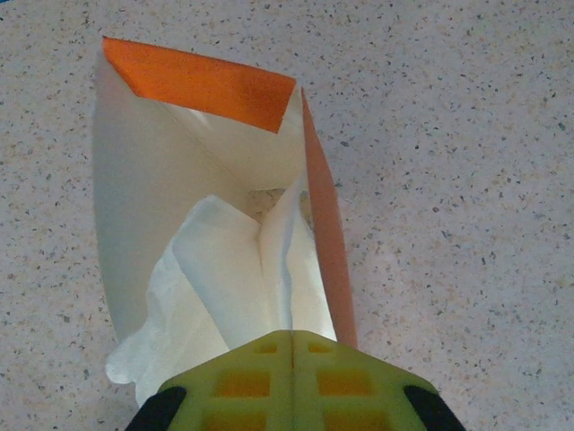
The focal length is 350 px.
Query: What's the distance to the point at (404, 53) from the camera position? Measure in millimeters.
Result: 228 millimeters
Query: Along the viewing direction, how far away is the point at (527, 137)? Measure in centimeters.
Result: 21.6 centimeters
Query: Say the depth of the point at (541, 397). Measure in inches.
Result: 7.4 inches
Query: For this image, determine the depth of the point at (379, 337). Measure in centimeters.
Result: 19.3 centimeters
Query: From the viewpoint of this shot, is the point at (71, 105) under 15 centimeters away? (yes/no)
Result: no
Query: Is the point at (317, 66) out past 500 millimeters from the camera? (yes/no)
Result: no
